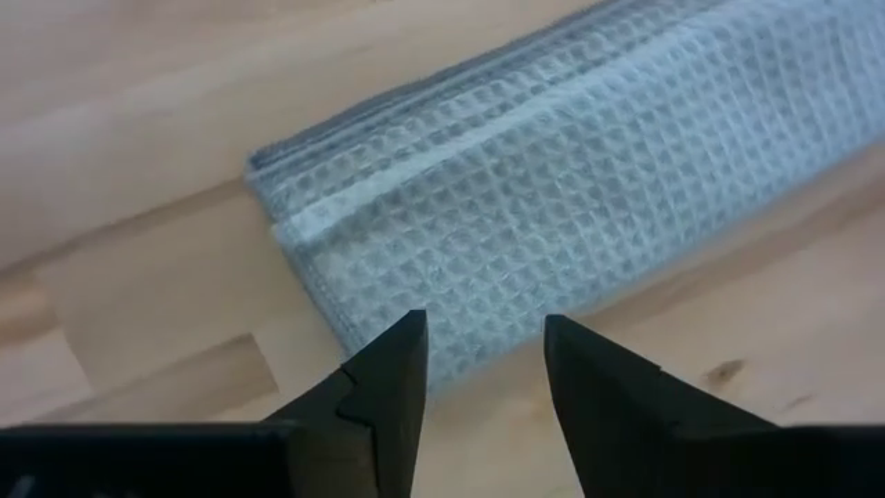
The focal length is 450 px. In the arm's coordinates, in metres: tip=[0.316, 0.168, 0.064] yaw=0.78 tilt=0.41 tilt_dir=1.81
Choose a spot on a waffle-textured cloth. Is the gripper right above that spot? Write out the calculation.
Waffle-textured cloth: pixel (515, 181)
Going straight down, the gripper lands at: (445, 308)
Error right in the picture ≈ 0.024 m
Error up in the picture ≈ 0.044 m
Picture right, in the arm's axes = (cos(yaw), sin(yaw)) = (cos(0.78), sin(0.78)) = (0.711, 0.703)
Picture up, in the arm's axes = (-sin(yaw), cos(yaw)) = (-0.703, 0.711)
Move = error right × picture right + error up × picture up = 0.024 × (0.711, 0.703) + 0.044 × (-0.703, 0.711) = (-0.014, 0.048) m
New position = tip + move = (0.316, 0.168) + (-0.014, 0.048) = (0.302, 0.216) m
Distance to move = √((-0.014)² + 0.048²) = 0.050 m
Lined up (within 0.02 m)? 0.050 ≥ 0.02, so no
